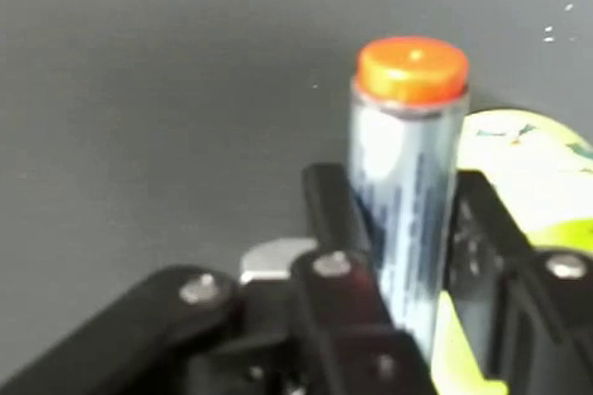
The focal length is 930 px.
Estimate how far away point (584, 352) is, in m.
0.103
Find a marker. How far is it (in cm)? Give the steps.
Pixel: (411, 82)
Opposite edges: (352, 188), (450, 201)
Size in the image = sqrt((450 - 352)^2 + (201 - 188)^2) = 99 px
Real size ≈ 1.7 cm
Distance from the camera = focal length * real size / size in the image = 930 * 1.7 / 99 = 16.0 cm
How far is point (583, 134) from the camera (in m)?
0.343
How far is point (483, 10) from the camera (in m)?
0.330
